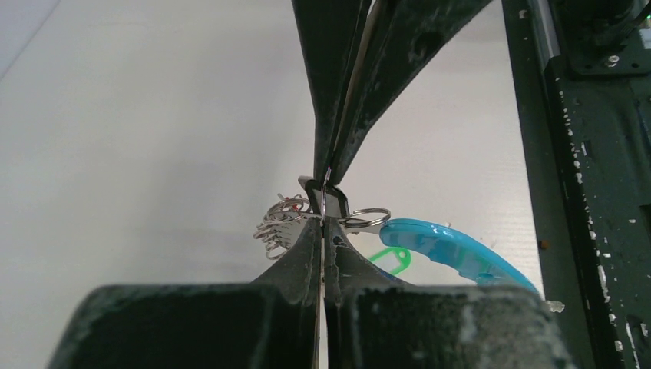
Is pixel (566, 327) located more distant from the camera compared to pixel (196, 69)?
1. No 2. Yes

1

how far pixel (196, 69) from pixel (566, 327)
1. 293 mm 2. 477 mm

2

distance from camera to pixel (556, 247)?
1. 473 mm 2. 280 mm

2

